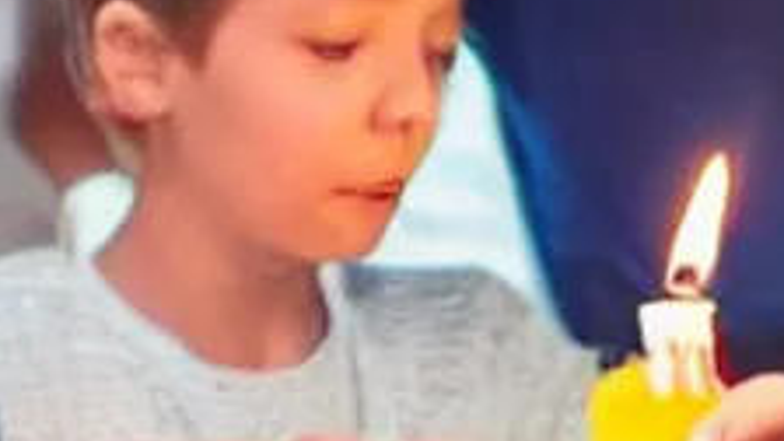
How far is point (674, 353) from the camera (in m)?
0.833
